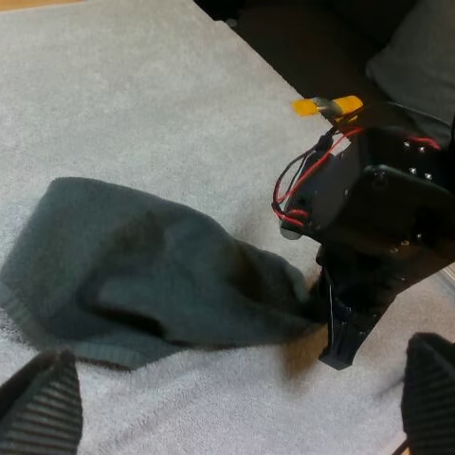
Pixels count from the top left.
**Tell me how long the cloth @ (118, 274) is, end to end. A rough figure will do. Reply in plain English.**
The real-world length of the cloth @ (118, 274) comes to approximately 27 cm.

